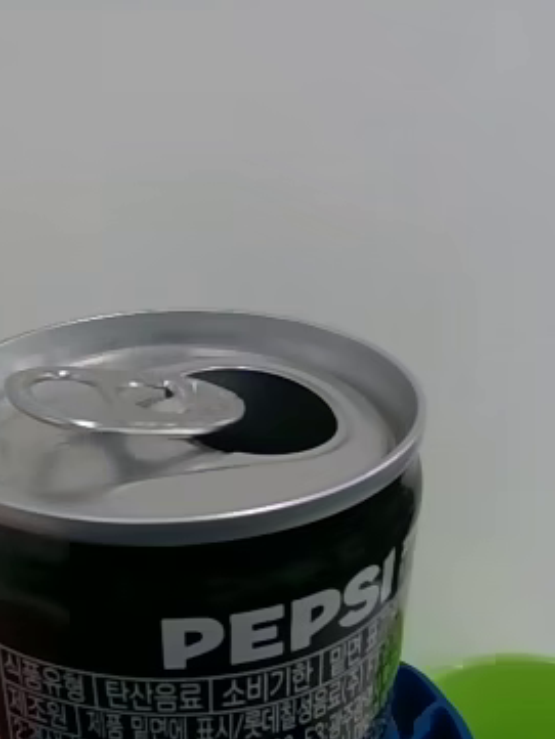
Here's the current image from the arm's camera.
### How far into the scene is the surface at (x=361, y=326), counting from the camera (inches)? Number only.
11.1

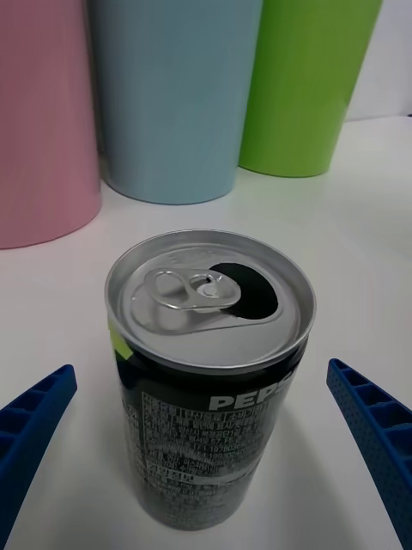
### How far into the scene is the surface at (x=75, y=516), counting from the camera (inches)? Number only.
5.1

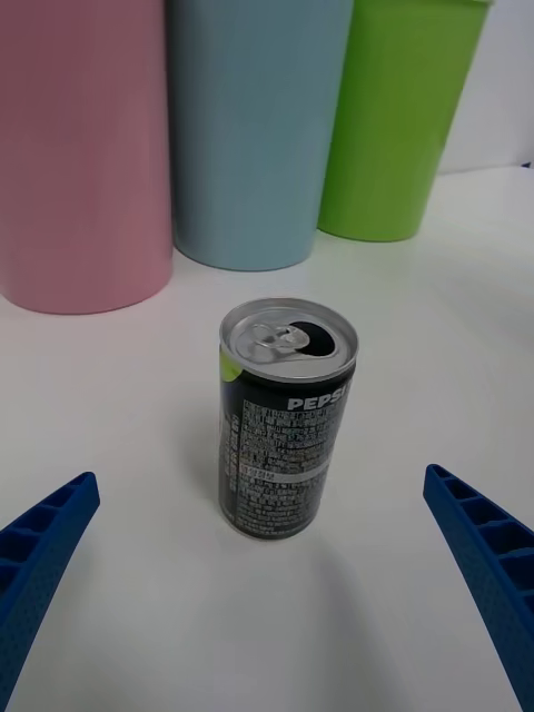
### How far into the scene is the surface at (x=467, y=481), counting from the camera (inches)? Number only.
9.5

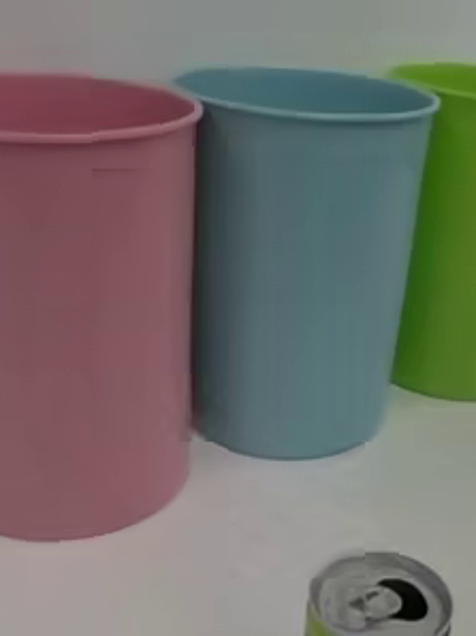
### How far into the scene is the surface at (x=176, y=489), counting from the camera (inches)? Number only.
20.0

